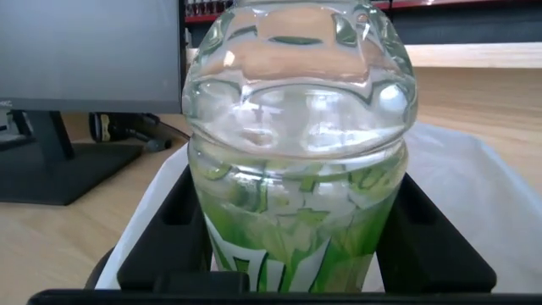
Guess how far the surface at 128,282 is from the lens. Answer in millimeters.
About 67mm.
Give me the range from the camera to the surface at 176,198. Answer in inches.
About 3.6in.
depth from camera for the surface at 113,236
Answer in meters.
About 0.283m.
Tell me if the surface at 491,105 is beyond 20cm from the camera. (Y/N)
Y.
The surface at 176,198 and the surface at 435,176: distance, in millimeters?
About 137mm.
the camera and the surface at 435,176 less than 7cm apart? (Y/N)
N.
